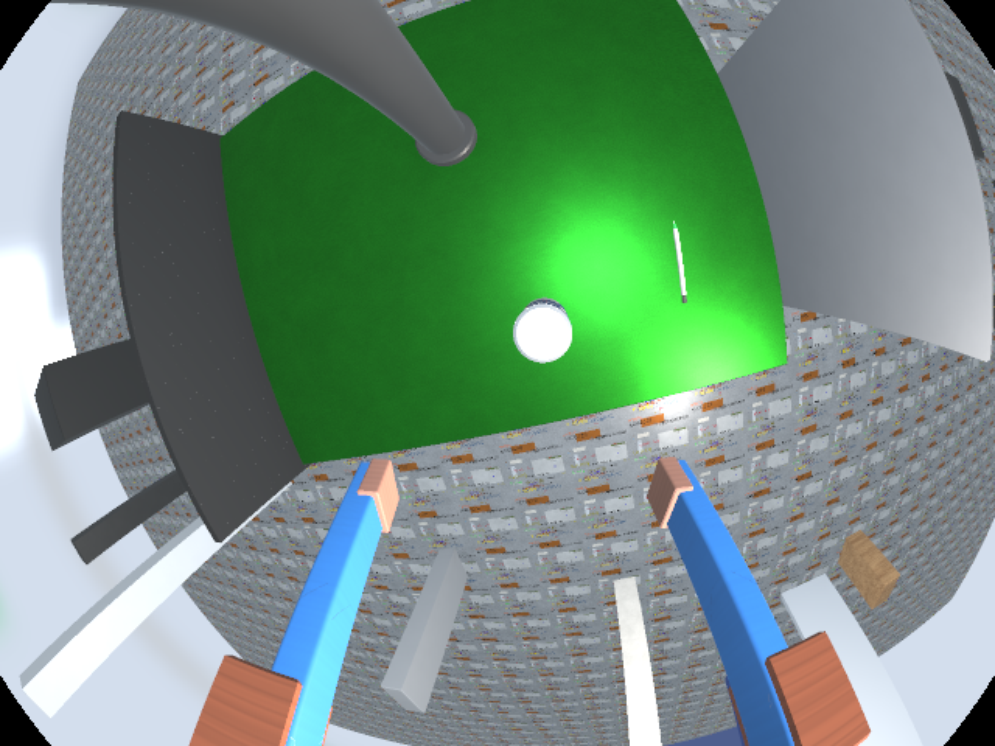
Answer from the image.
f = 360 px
(1) Exercise: find the lateral displacement from the fingertips to the can @ (543, 331). Tell me briefly.
Solution: Estimate: 3.8 cm to the right.
(2) How far must you still advance to be level with the can @ (543, 331)? Tell me briefly.
Solution: Roughly 27.8 cm ahead of the tips.
(3) How far does the spot at pixel (451, 395) sit from the gripper fingertips? Tell me briefly.
Solution: I'd put it at 44.4 cm.
(4) does the gripper need to shift left to line up with the spot at pixel (597, 389)
Reply YES or NO.
Solution: NO.
(5) What is the projected distance from the fingertips to the spot at pixel (597, 389) along the approach direction? Tell me briefly.
Solution: 37.0 cm forward.
